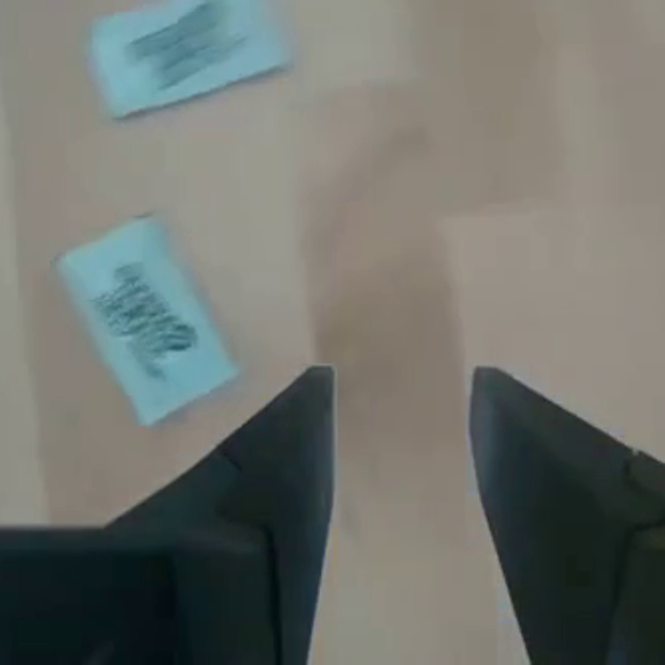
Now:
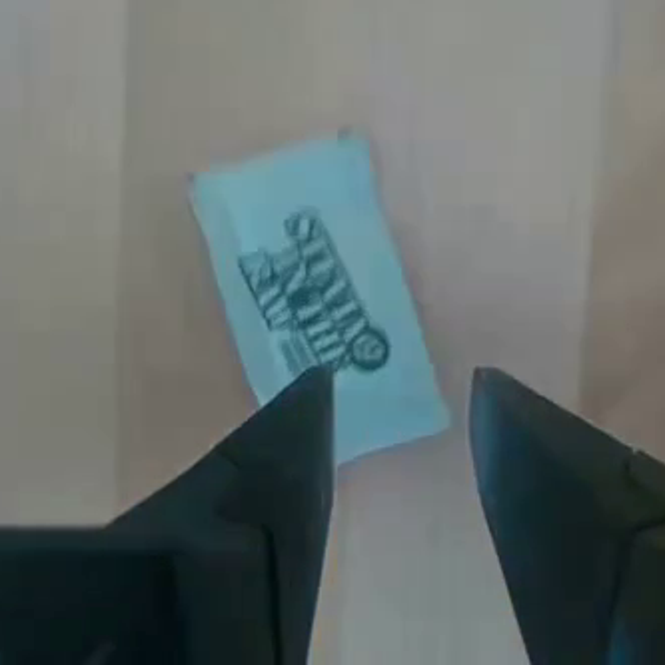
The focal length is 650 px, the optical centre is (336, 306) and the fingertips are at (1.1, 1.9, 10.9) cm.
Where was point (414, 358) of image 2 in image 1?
[209, 338]
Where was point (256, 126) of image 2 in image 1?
[91, 223]
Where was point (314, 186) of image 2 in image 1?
[129, 249]
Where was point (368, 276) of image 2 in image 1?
[173, 295]
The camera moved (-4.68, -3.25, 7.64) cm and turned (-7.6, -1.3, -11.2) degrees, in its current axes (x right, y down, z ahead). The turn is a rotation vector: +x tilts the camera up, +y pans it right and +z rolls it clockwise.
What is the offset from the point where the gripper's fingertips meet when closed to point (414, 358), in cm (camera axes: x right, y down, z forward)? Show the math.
Match in image 1: (209, 338)
Lens distortion: small
Without the rotation = (209, 338) rotated by (7.6, 1.3, 11.2) degrees = (228, 228)
Shift in x = 228 - 414 = -186 px
Pixels from centre = 228 - 336 = -108 px
Depth = (focal length * move right - pixels from centre * move ahead) / shift = (650 * (-4.68) - (-108) * 7.64) / (-186) = (-3042 - (-825.12)) / (-186) = -2216.88 / (-186) = 11.9 cm
Right of the camera = (x - centre x) * depth / focal length = (414 - 336) * 11.9 / 650 = 1.4 cm
Down from the camera = (y - centre y) * depth / focal length = (358 - 306) * 11.9 / 650 = 1.0 cm
Offset = (right, down, depth) - fingertips = (1.4, 1.0, 11.9) - (1.1, 1.9, 10.9) = (0.3, -0.9, 1.0) cm
Between the fingers? maybe
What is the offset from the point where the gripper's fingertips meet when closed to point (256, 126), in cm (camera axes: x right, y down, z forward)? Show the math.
Match in image 1: (91, 223)
Lens distortion: small
Without the rotation = (91, 223) rotated by (7.6, 1.3, 11.2) degrees = (130, 89)
Shift in x = 130 - 256 = -126 px
Pixels from centre = 130 - 336 = -206 px
Depth = (focal length * move right - pixels from centre * move ahead) / shift = (650 * (-4.68) - (-206) * 7.64) / (-126) = (-3042 - (-1573.84)) / (-126) = -1468.16 / (-126) = 11.7 cm
Right of the camera = (x - centre x) * depth / focal length = (256 - 336) * 11.7 / 650 = -1.4 cm
Down from the camera = (y - centre y) * depth / focal length = (126 - 306) * 11.7 / 650 = -3.2 cm
Offset = (right, down, depth) - fingertips = (-1.4, -3.2, 11.7) - (1.1, 1.9, 10.9) = (-2.5, -5.1, 0.8) cm
Between the fingers? no
